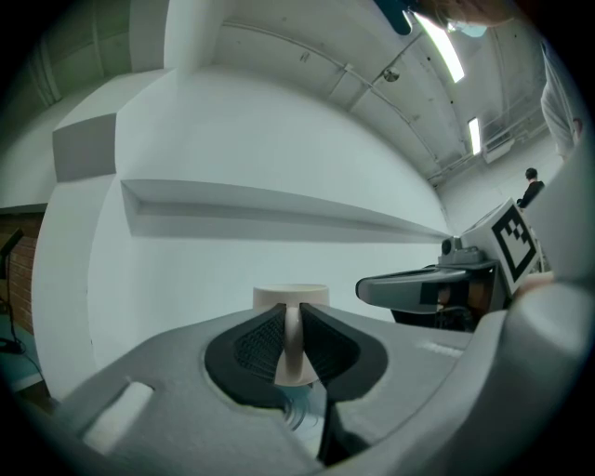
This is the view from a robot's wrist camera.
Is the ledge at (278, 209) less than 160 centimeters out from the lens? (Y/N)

Y

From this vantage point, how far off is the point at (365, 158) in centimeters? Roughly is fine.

106

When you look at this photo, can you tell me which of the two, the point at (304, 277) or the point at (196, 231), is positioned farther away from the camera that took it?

point at (304, 277)

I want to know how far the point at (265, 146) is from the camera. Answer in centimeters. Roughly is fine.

58

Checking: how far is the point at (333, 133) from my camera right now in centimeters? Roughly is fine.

96

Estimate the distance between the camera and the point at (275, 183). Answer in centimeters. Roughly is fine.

53

